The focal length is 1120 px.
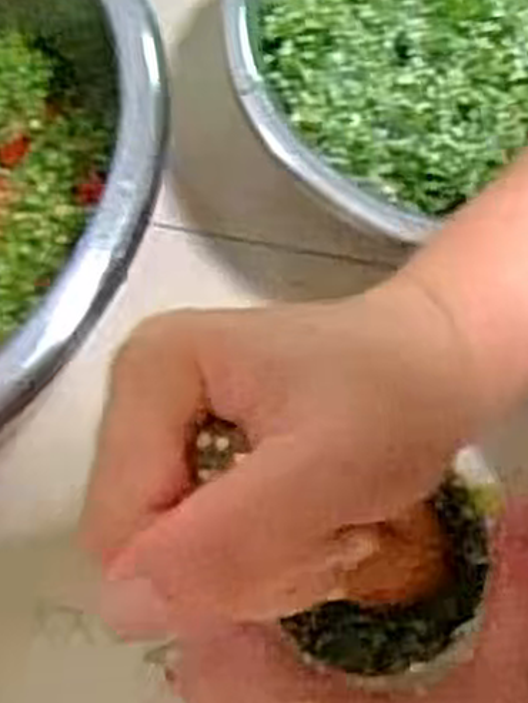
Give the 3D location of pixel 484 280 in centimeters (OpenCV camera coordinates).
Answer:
(5.8, -1.9, 29.4)

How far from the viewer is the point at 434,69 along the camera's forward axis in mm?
517

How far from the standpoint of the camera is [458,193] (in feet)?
1.67

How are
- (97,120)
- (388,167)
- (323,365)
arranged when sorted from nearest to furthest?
(323,365)
(388,167)
(97,120)

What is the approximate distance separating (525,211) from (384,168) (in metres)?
0.21

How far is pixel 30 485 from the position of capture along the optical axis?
1.726ft

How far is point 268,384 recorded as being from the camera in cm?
27.0

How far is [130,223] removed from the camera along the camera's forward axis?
43.3 cm

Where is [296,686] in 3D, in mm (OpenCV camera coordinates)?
(11, 99, 363)

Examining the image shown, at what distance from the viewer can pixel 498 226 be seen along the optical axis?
0.30 m

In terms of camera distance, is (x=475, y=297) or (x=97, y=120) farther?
(x=97, y=120)

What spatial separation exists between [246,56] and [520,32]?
138 mm

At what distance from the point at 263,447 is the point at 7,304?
28.9cm

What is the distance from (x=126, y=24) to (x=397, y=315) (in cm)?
24.5

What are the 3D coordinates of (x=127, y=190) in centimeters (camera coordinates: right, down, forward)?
(-5.2, -6.3, 43.8)

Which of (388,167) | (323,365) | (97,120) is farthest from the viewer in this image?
(97,120)

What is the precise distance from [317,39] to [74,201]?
14.0 centimetres

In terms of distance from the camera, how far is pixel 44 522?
20.64 inches

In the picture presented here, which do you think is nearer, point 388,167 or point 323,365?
point 323,365

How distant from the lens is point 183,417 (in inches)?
10.75

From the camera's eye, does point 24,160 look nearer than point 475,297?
No

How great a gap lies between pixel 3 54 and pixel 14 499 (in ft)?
0.73

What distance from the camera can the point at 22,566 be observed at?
0.52 meters
